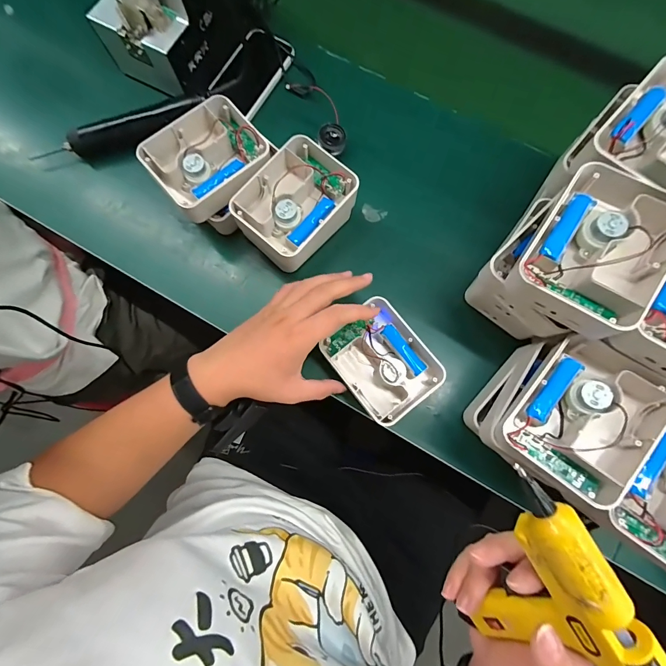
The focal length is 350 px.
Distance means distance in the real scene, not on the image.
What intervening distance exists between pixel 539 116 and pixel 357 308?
0.441 metres

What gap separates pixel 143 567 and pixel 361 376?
0.911 ft

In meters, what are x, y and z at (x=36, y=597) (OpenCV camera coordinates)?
(-0.183, 0.163, 0.216)

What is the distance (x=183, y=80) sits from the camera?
0.478 meters

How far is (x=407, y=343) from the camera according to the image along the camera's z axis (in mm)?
415

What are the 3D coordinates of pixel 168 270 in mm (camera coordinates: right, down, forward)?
(-218, -82, 465)

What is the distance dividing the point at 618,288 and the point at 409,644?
501mm

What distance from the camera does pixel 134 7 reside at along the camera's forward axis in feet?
1.372

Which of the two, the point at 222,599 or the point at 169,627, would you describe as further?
the point at 222,599

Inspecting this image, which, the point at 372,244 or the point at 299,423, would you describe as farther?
the point at 299,423

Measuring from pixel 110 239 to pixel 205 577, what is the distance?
429 mm

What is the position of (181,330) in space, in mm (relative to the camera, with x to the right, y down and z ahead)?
(-272, -4, 626)

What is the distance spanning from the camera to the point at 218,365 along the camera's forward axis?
35.2 centimetres

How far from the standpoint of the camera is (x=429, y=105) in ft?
1.789

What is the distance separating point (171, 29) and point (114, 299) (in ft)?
1.322

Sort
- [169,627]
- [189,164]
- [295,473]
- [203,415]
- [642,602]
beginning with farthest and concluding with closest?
[642,602], [295,473], [189,164], [203,415], [169,627]

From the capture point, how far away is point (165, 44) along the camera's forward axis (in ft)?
1.432

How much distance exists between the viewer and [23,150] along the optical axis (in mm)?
501

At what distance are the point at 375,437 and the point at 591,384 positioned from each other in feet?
1.187

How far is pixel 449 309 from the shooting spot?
0.474m

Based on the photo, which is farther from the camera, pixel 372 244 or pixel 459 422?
pixel 372 244

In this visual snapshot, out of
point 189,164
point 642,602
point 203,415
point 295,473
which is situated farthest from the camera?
point 642,602

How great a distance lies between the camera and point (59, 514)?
31.0 centimetres
